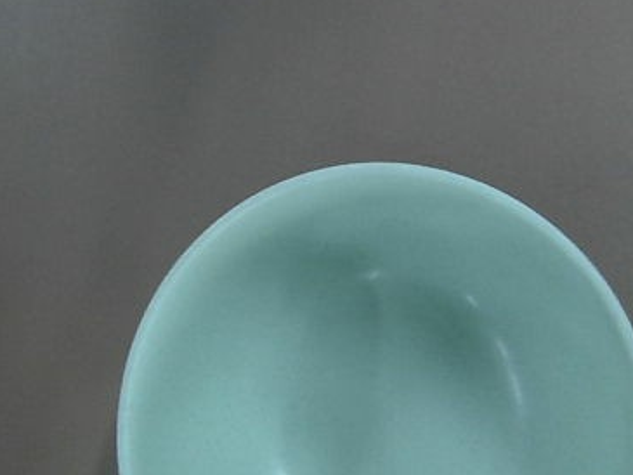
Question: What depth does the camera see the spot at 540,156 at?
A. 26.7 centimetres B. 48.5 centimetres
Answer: A.

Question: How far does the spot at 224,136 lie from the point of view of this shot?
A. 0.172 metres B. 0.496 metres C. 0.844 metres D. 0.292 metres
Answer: D.

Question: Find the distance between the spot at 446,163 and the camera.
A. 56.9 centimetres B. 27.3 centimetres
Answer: B.

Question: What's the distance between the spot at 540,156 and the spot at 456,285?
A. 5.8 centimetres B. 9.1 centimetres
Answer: A.

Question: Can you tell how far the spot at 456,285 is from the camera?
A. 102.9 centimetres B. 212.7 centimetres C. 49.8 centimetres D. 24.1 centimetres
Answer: D.

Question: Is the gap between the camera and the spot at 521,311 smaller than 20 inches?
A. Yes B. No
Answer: A.

